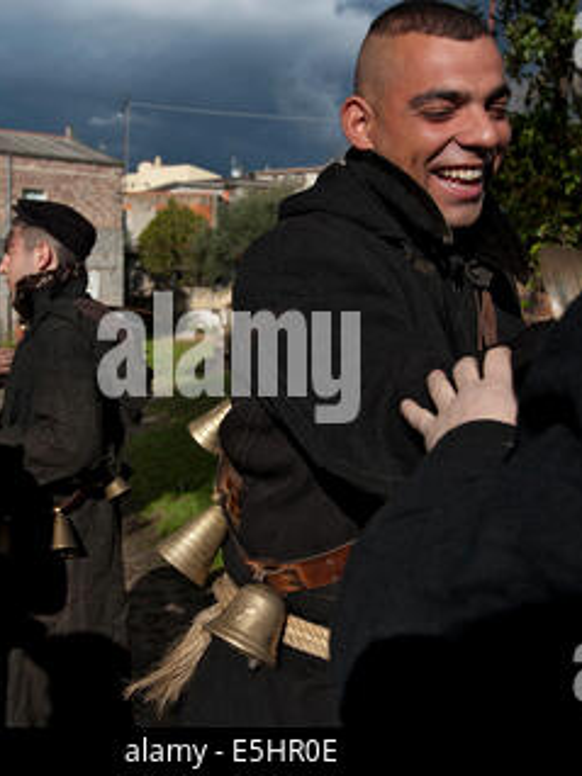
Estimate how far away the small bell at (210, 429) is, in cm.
240.0
